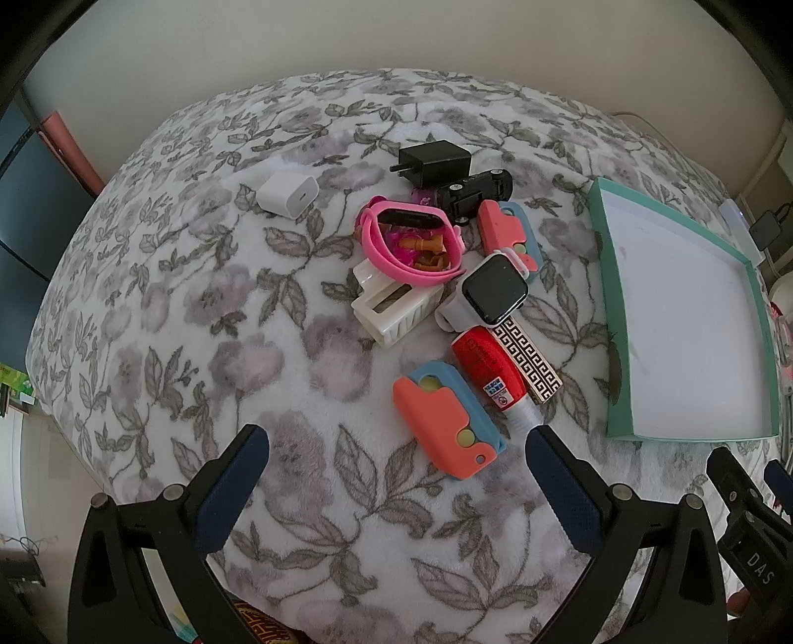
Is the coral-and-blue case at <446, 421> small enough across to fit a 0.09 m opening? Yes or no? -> Yes
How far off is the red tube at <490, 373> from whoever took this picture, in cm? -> 16.7
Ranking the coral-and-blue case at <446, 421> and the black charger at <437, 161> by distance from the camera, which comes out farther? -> black charger
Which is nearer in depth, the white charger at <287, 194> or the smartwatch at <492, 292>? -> smartwatch
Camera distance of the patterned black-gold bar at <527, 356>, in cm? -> 17.3
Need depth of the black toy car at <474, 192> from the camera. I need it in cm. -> 20.9
